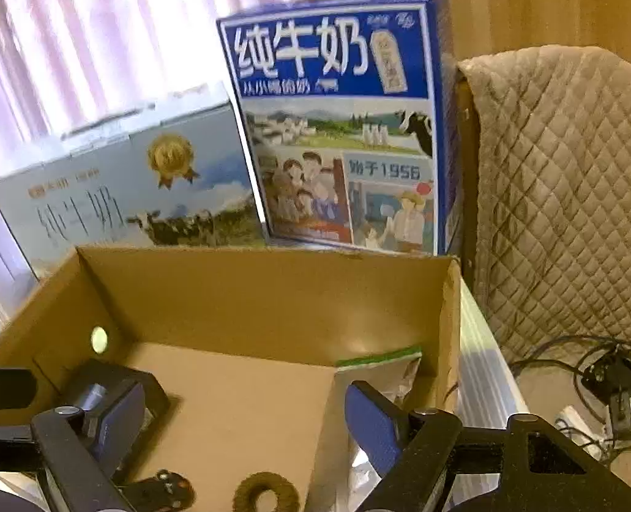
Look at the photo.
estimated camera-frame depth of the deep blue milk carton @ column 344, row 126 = 447 mm.
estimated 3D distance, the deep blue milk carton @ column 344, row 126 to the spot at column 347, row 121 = 7 mm.
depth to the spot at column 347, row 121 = 442 mm.
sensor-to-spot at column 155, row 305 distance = 409 mm.
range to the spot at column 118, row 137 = 410 mm.
